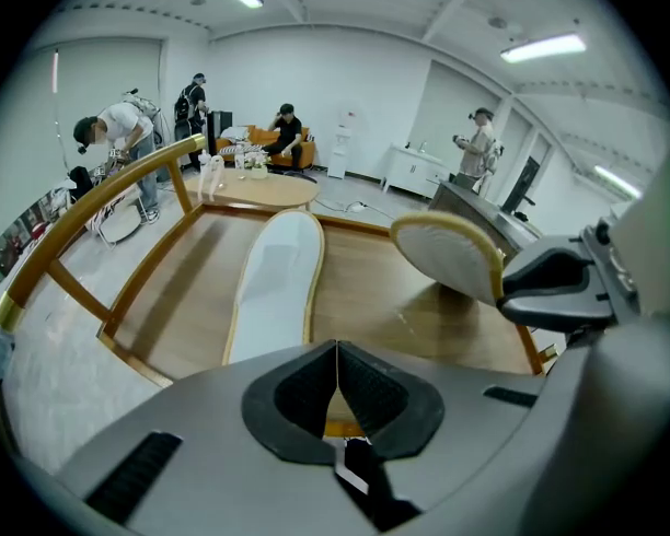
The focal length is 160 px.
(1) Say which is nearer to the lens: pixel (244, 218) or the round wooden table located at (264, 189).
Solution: Pixel (244, 218).
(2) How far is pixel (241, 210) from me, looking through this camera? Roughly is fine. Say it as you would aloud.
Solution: Two hundred seventy-three millimetres.
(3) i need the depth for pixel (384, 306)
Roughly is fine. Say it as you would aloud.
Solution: Two hundred eight millimetres.
